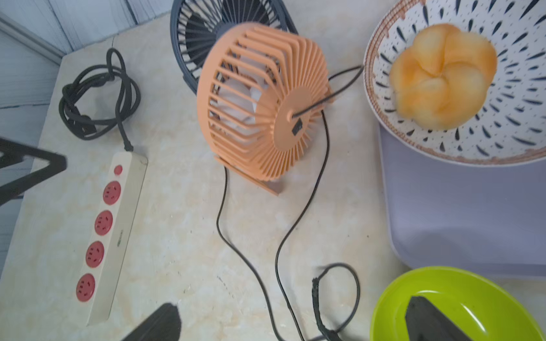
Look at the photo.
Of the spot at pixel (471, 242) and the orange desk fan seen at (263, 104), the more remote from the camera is the spot at pixel (471, 242).
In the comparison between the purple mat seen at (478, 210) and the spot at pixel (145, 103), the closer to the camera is the purple mat seen at (478, 210).
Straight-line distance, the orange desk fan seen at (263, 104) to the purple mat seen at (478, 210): 22.2 cm.
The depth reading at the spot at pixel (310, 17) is 33.3 cm.
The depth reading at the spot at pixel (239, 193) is 30.3 cm.
